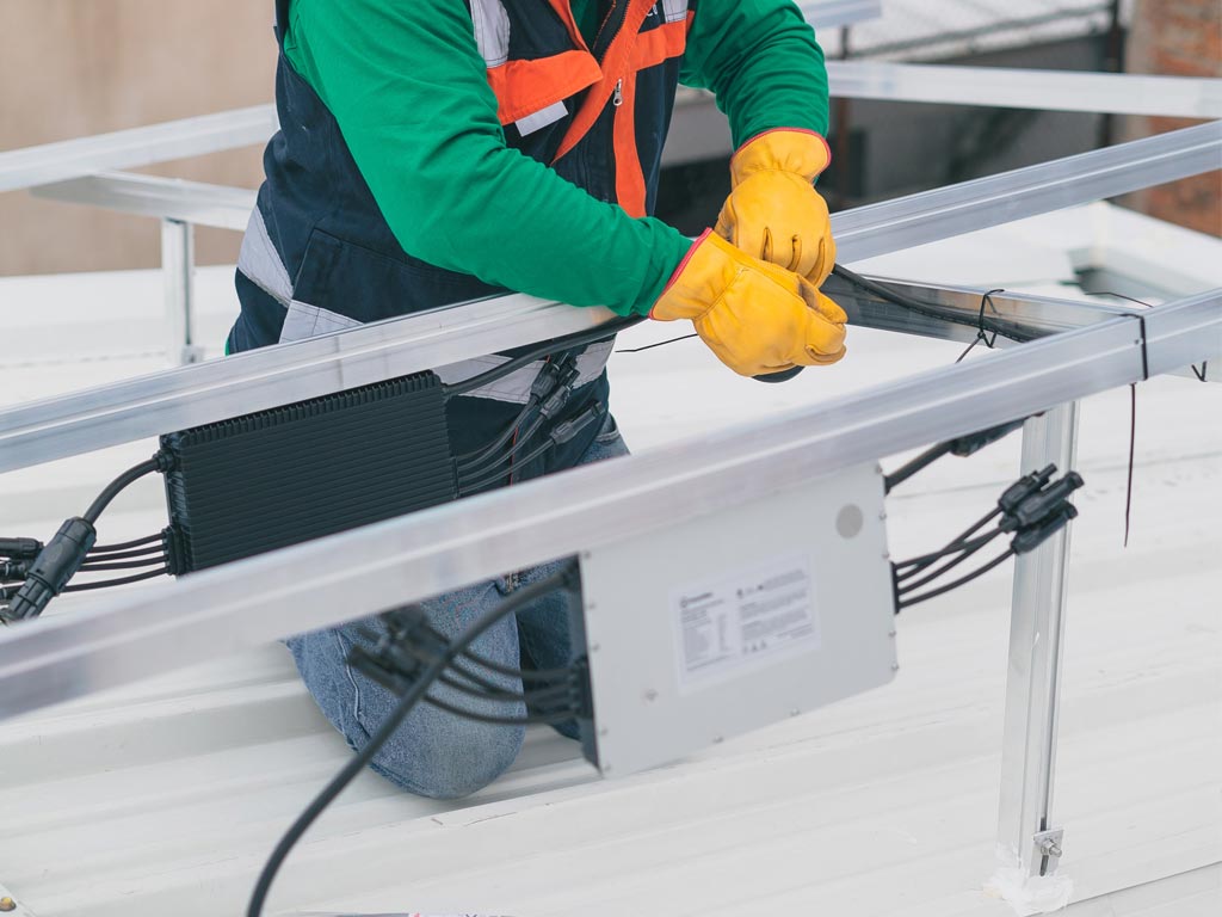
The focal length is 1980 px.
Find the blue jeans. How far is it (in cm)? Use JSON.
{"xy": [433, 728], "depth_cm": 233.3}
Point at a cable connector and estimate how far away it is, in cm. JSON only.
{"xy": [395, 648], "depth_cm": 167.7}
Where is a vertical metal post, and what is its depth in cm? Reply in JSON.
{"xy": [1034, 670], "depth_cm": 207.6}
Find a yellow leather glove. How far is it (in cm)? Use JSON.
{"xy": [752, 311], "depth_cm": 213.5}
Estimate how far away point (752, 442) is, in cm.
170.6
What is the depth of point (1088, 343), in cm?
185.7
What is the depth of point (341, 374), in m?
2.036
